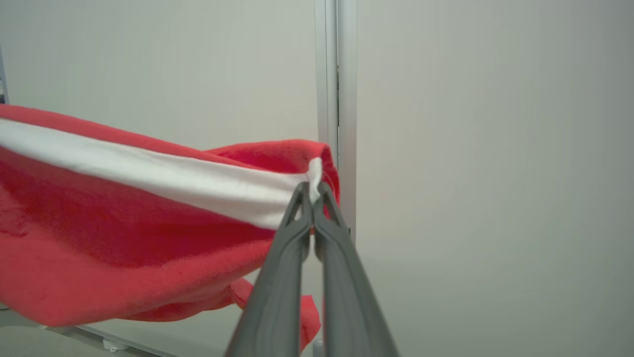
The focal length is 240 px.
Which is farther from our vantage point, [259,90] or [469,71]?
[259,90]

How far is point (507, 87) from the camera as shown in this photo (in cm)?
34.3

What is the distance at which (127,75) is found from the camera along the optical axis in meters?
0.521

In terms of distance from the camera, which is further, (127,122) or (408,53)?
(127,122)

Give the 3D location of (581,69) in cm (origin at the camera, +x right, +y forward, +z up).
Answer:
(36.8, 31.1, 14.5)

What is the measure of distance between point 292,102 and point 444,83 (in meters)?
0.250

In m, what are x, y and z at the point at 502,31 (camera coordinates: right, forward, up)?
(0.266, 0.330, 0.203)

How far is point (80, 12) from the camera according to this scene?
51.8 cm

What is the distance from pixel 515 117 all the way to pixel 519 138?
1.25 inches

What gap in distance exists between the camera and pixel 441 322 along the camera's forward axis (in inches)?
18.06

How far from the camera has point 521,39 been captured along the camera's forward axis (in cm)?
32.5

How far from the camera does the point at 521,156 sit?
358 millimetres

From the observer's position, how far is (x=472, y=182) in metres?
0.386

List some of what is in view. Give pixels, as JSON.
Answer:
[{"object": "garment", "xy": [124, 238]}]

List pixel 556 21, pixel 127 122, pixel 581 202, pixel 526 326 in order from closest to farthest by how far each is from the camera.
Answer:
1. pixel 556 21
2. pixel 581 202
3. pixel 526 326
4. pixel 127 122

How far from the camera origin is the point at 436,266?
1.429 feet

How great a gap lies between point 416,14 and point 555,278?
1.595ft

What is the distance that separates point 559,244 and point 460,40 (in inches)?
14.08
